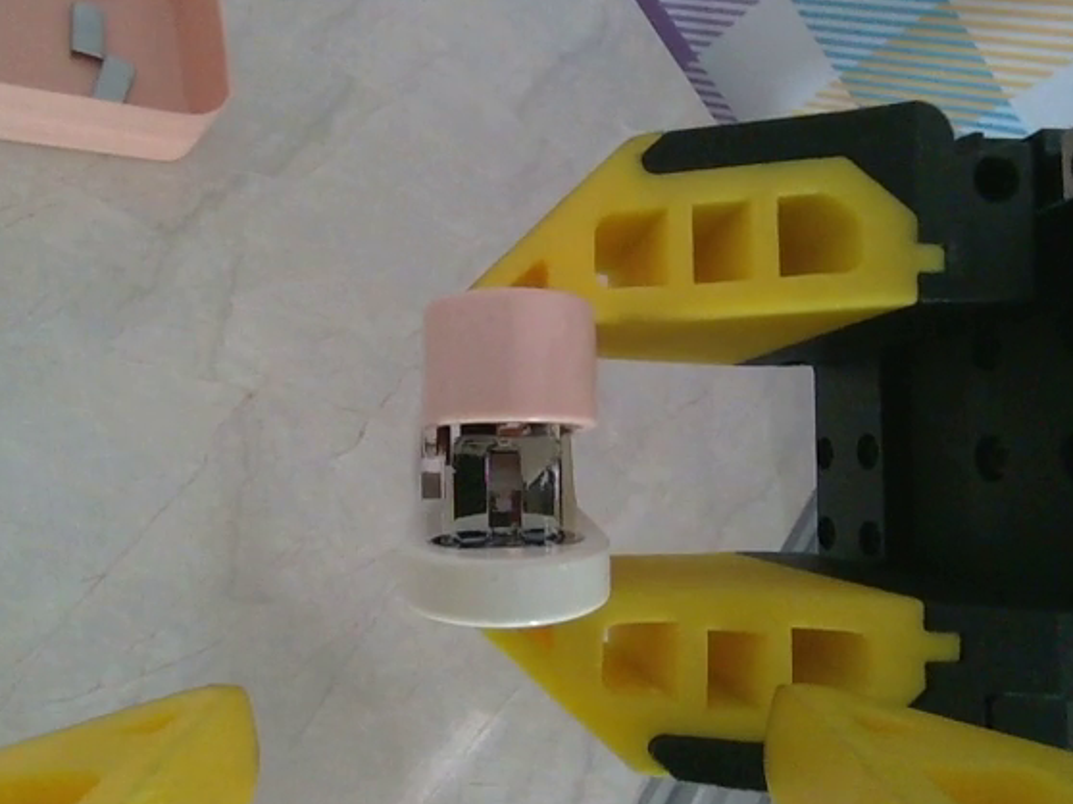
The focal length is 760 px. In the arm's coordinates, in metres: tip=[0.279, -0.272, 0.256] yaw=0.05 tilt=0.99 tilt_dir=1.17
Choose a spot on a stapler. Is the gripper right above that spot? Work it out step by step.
Stapler: at (506, 472)
Going straight down, the gripper lands at: (146, 744)
Offset right in the picture ≈ -0.007 m, ignoring height (the point only appears right of the landing spot because of the viewpoint)
Offset up in the picture ≈ 0.028 m
Picture right, in the arm's axes = (cos(yaw), sin(yaw)) = (cos(0.05), sin(0.05)) = (0.999, 0.050)
Picture up, in the arm's axes = (-sin(yaw), cos(yaw)) = (-0.050, 0.999)
Move = offset right × picture right + offset up × picture up = -0.007 × (0.999, 0.050) + 0.028 × (-0.050, 0.999) = (-0.008, 0.028) m
New position = tip + move = (0.279, -0.272) + (-0.008, 0.028) = (0.271, -0.244) m
Distance to move = √((-0.008)² + 0.028²) = 0.029 m
Lined up (within 0.02 m)? 0.029 ≥ 0.02, so no
